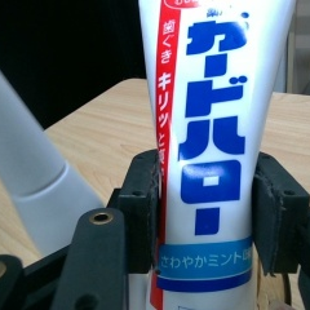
Does the white toothpaste tube at pixel (213, 129) fall at a range of less than 180 millimetres from the camera?
Answer: yes
dist pixel (184, 246) to the white toothpaste tube at pixel (213, 129)?
Answer: about 37 millimetres
Can you tell if pixel (187, 106) is closer to the camera than pixel (137, 120)?
Answer: yes
How far back from the lens is pixel (176, 274)?
Answer: about 85 millimetres
Between pixel (137, 35) and pixel (187, 106), how far is it?
Answer: about 1363 millimetres
In this picture, how far from the camera is pixel (137, 35)?
Answer: about 1333 millimetres
What's the depth to pixel (215, 31)?
Answer: about 87 millimetres
